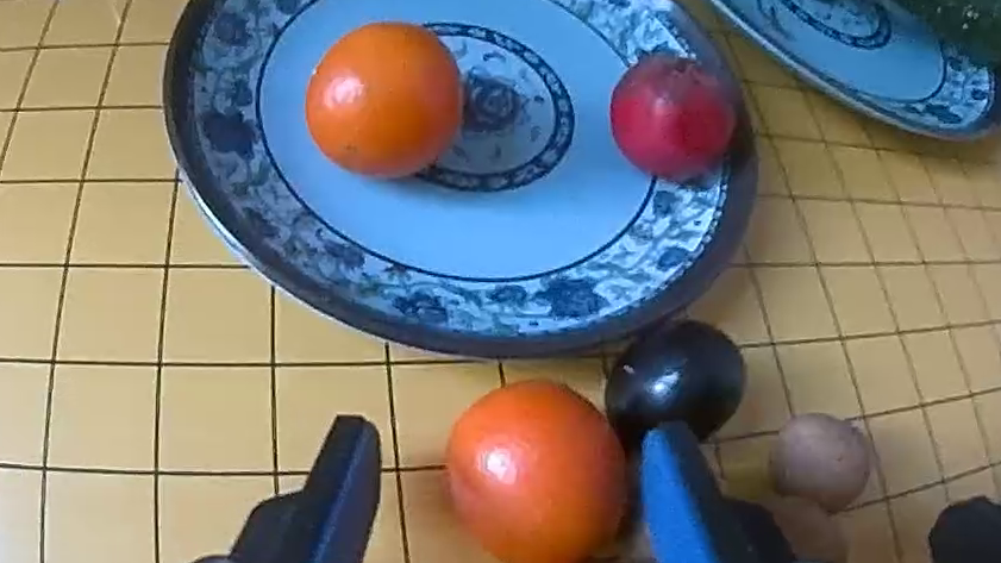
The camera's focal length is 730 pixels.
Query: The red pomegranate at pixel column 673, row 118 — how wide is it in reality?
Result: 0.030 metres
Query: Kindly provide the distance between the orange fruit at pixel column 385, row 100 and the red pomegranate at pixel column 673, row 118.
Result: 0.065 metres
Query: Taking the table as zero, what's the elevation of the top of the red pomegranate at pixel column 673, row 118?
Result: 0.033 metres
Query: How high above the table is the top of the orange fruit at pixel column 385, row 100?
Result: 0.034 metres
